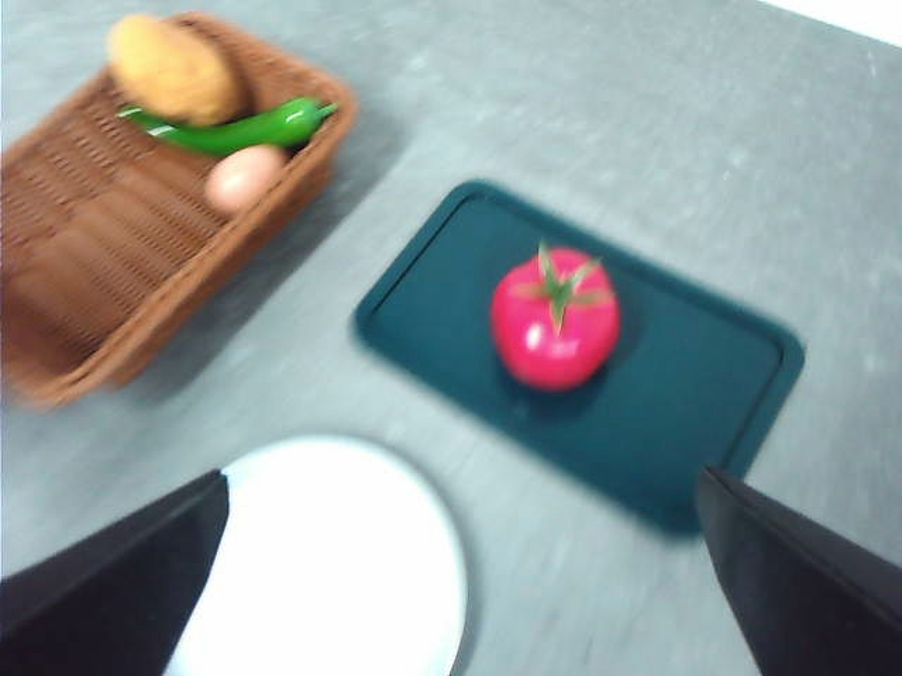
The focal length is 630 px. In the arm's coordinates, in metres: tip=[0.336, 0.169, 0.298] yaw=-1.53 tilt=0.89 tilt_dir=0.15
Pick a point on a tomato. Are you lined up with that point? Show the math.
Tomato: pixel (555, 310)
Where the gripper would land if it went straight down: (519, 624)
Offset right in the picture ≈ 0.029 m
Offset up in the picture ≈ 0.154 m
Picture right, in the arm's axes = (cos(yaw), sin(yaw)) = (cos(-1.53), sin(-1.53)) = (0.041, -0.999)
Picture up, in the arm's axes = (-sin(yaw), cos(yaw)) = (0.999, 0.041)
Move = offset right × picture right + offset up × picture up = 0.029 × (0.041, -0.999) + 0.154 × (0.999, 0.041) = (0.155, -0.023) m
Target = tip + move = (0.336, 0.169) + (0.155, -0.023) = (0.491, 0.146) m
Distance to move = √(0.155² + (-0.023)²) = 0.157 m
Lined up (within 0.02 m)? 0.157 ≥ 0.02, so no
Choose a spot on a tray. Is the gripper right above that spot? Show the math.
Tray: pixel (691, 390)
Where the gripper would land if it went straight down: (519, 624)
Offset right in the picture ≈ 0.114 m
Offset up in the picture ≈ 0.134 m
Picture right, in the arm's axes = (cos(yaw), sin(yaw)) = (cos(-1.53), sin(-1.53)) = (0.041, -0.999)
Picture up, in the arm's axes = (-sin(yaw), cos(yaw)) = (0.999, 0.041)
Move = offset right × picture right + offset up × picture up = 0.114 × (0.041, -0.999) + 0.134 × (0.999, 0.041) = (0.139, -0.108) m
Target = tip + move = (0.336, 0.169) + (0.139, -0.108) = (0.475, 0.061) m
Distance to move = √(0.139² + (-0.108)²) = 0.176 m
Lined up (within 0.02 m)? 0.176 ≥ 0.02, so no
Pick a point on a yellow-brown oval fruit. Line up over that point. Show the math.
Yellow-brown oval fruit: pixel (167, 69)
Where the gripper would land if it went straight down: (519, 624)
Offset right in the picture ≈ -0.227 m
Offset up in the picture ≈ 0.342 m
Picture right, in the arm's axes = (cos(yaw), sin(yaw)) = (cos(-1.53), sin(-1.53)) = (0.041, -0.999)
Picture up, in the arm's axes = (-sin(yaw), cos(yaw)) = (0.999, 0.041)
Move = offset right × picture right + offset up × picture up = -0.227 × (0.041, -0.999) + 0.342 × (0.999, 0.041) = (0.332, 0.241) m
Target = tip + move = (0.336, 0.169) + (0.332, 0.241) = (0.668, 0.410) m
Distance to move = √(0.332² + 0.241²) = 0.410 m
Already lined up (within 0.02 m)? 0.410 ≥ 0.02, so no
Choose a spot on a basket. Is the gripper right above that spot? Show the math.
Basket: pixel (117, 249)
Where the gripper would land if it went straight down: (519, 624)
Offset right in the picture ≈ -0.288 m
Offset up in the picture ≈ 0.252 m
Picture right, in the arm's axes = (cos(yaw), sin(yaw)) = (cos(-1.53), sin(-1.53)) = (0.041, -0.999)
Picture up, in the arm's axes = (-sin(yaw), cos(yaw)) = (0.999, 0.041)
Move = offset right × picture right + offset up × picture up = -0.288 × (0.041, -0.999) + 0.252 × (0.999, 0.041) = (0.240, 0.298) m
Target = tip + move = (0.336, 0.169) + (0.240, 0.298) = (0.576, 0.467) m
Distance to move = √(0.240² + 0.298²) = 0.383 m
Lined up (within 0.02 m)? 0.383 ≥ 0.02, so no
